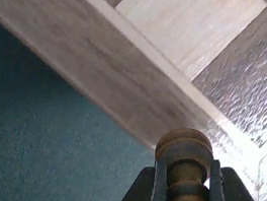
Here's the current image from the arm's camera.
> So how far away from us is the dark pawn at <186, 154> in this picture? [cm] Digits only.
9.9
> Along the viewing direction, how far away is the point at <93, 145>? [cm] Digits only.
14.3
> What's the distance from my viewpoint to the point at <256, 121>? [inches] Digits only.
4.5
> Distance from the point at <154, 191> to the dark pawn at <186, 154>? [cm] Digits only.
2.2
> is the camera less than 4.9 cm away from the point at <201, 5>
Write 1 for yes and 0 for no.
0
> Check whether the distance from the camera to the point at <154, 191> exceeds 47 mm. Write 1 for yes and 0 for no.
1
